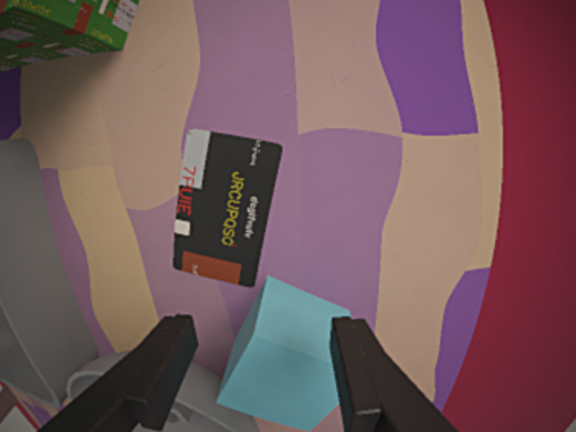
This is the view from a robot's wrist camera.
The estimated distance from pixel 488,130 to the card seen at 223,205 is 0.167 m.
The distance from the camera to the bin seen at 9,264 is 0.111 m.
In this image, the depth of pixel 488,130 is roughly 0.132 m.
